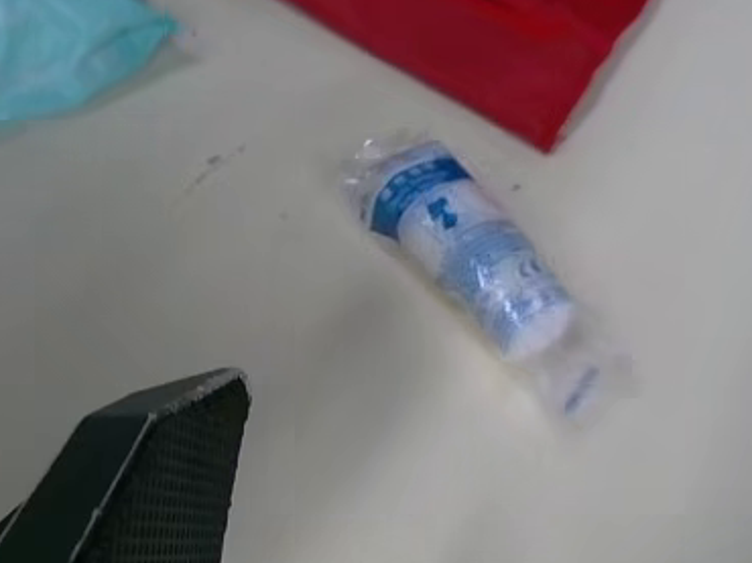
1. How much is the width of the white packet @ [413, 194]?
I'd say 0.028 meters.
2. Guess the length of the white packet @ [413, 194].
0.114 meters.
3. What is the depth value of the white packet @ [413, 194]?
The camera is 0.234 meters from the white packet @ [413, 194].
